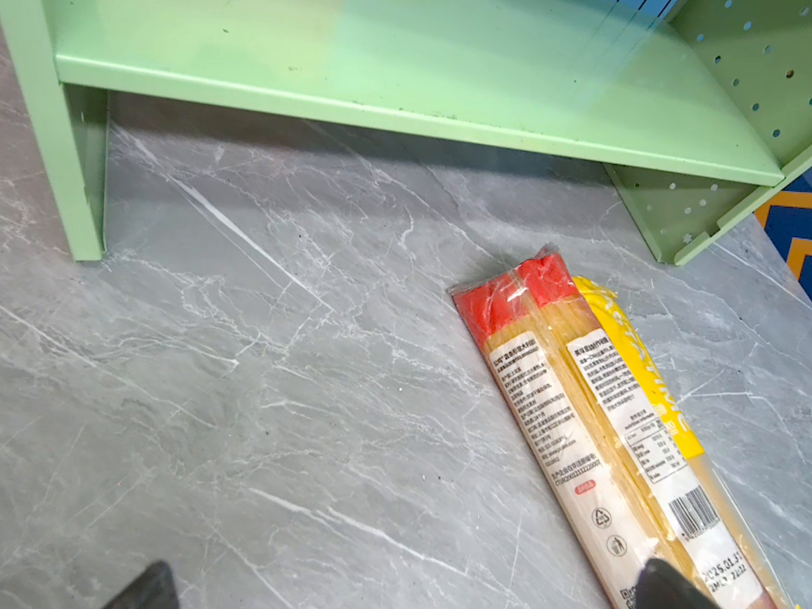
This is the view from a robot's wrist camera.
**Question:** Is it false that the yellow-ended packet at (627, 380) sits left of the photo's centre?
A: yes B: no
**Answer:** A

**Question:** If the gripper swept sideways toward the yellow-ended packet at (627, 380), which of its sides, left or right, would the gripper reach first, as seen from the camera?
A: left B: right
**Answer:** A

